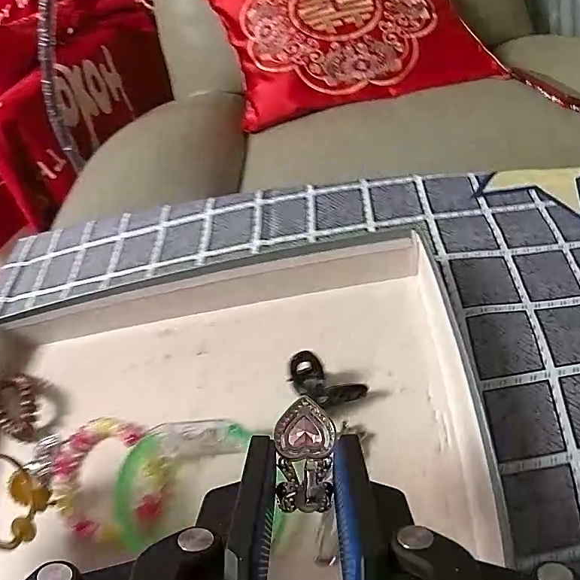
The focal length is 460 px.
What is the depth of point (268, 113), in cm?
63.6
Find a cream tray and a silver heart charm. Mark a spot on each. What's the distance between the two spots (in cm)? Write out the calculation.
Cream tray: pixel (206, 341), depth: about 25.9 cm
Silver heart charm: pixel (306, 433), depth: about 13.0 cm
Gap across the image: about 6.0 cm
Depth gap = 25.9 - 13.0 = 12.9 cm
Total distance = sqrt(gap across the image^2 + depth gap^2) = sqrt(6.0^2 + 12.9^2) = 14.2 cm
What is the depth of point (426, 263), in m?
0.221
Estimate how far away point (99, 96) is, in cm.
85.6
